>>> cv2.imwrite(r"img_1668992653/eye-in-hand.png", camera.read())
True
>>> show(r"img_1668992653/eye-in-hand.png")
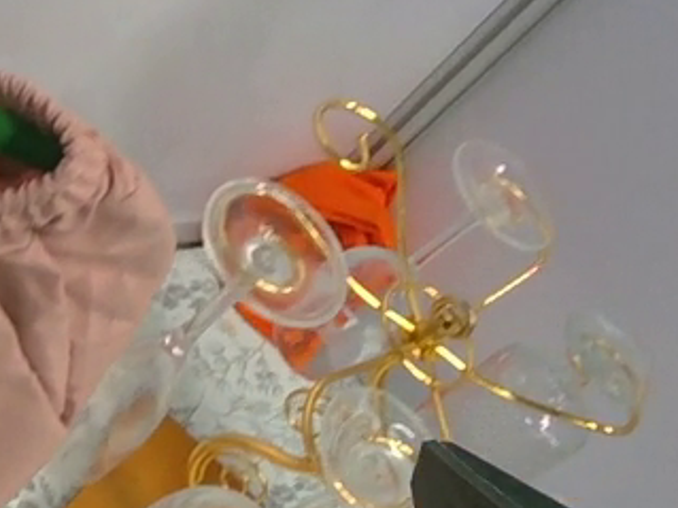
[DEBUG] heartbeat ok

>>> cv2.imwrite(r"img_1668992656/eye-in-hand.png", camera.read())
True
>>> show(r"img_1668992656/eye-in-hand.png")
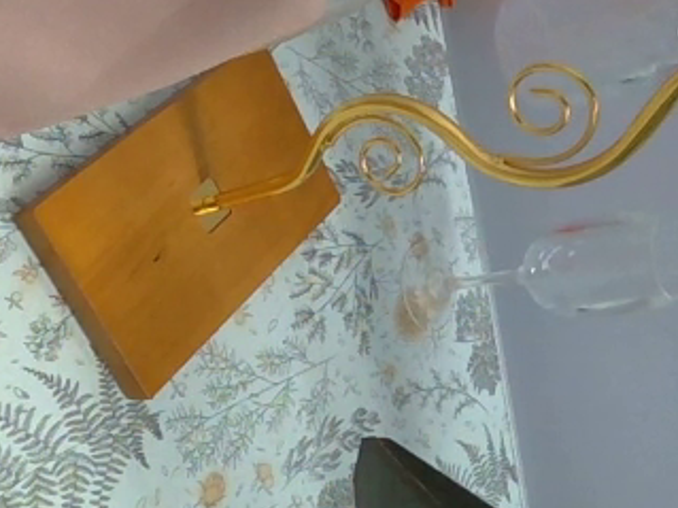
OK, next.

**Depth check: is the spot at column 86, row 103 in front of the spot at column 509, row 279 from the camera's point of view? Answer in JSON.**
{"result": true}

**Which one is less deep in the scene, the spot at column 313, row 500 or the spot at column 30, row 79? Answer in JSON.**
{"result": "spot at column 30, row 79"}

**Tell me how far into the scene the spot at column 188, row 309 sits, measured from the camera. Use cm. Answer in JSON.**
{"result_cm": 50.5}

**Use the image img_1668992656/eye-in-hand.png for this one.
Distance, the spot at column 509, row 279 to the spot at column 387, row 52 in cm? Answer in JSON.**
{"result_cm": 22.2}

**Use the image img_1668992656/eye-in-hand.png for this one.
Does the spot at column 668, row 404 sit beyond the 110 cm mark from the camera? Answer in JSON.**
{"result": false}

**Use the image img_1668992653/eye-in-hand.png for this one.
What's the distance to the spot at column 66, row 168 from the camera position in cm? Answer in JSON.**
{"result_cm": 21.8}

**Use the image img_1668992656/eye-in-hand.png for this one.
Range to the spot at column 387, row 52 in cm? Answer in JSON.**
{"result_cm": 72.1}

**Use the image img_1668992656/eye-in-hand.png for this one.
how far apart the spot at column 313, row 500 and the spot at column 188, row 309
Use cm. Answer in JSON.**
{"result_cm": 17.2}

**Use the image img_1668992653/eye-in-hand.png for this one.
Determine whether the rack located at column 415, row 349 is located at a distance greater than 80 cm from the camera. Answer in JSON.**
{"result": false}

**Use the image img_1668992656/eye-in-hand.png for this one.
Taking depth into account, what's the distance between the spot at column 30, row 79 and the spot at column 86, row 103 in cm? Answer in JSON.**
{"result_cm": 1.8}

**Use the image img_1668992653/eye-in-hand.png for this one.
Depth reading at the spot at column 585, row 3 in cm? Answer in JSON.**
{"result_cm": 82.3}

